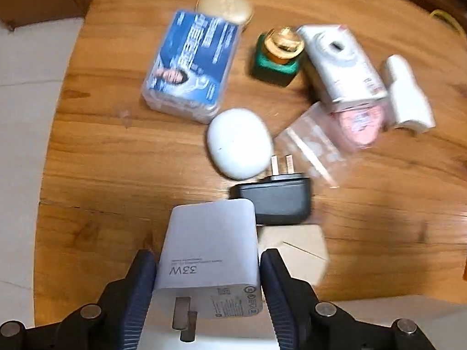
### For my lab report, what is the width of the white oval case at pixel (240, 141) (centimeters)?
5

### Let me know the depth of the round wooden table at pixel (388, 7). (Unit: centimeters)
26

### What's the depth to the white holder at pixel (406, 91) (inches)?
9

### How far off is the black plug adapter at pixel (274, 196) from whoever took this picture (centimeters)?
21

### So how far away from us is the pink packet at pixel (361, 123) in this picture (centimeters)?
22

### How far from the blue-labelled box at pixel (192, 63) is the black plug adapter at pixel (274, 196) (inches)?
5

